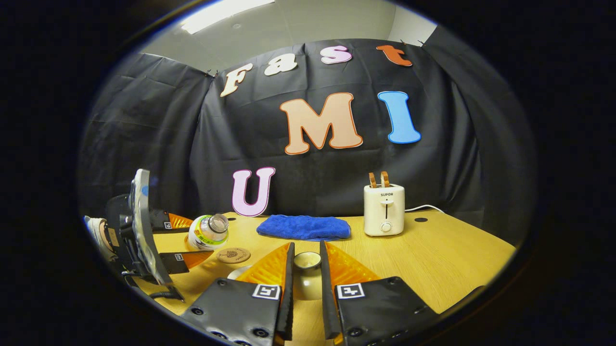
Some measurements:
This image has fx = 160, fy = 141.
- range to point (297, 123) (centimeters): 75.2
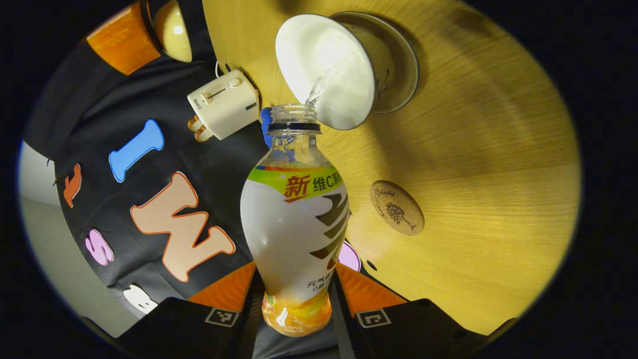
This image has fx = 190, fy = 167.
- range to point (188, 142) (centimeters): 52.8
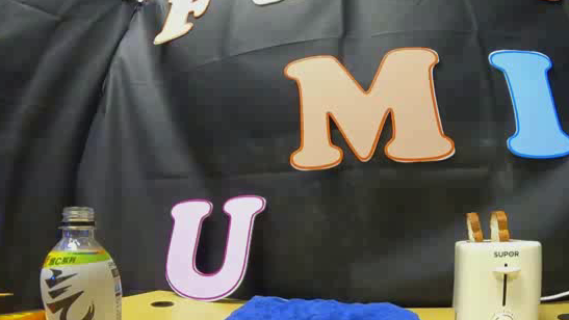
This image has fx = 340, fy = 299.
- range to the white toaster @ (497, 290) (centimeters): 33.9
